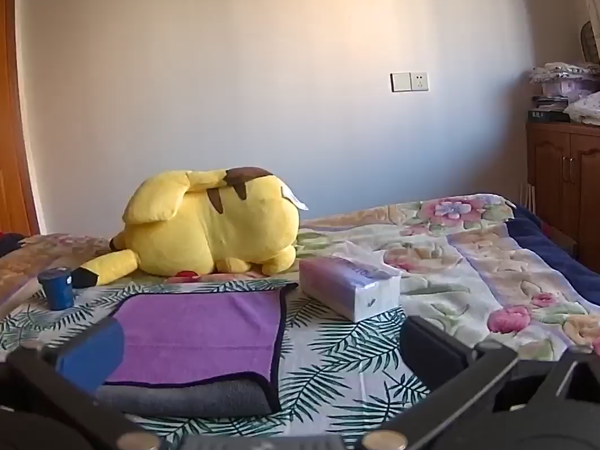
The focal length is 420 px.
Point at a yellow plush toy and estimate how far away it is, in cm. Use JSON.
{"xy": [200, 222], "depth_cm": 87.2}
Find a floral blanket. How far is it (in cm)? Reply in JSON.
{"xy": [470, 279], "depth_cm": 69.2}
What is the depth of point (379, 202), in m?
1.858
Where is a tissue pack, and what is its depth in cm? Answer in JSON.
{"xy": [360, 291], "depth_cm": 56.0}
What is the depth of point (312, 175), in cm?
186.4
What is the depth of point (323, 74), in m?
1.747
